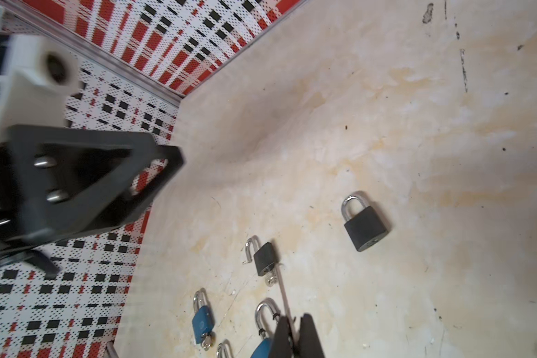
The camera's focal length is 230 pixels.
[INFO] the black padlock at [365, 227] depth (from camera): 211 millimeters
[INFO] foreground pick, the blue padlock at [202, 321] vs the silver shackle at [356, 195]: the silver shackle
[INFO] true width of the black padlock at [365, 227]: 32 millimeters
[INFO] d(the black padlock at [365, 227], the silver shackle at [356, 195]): 38 millimeters
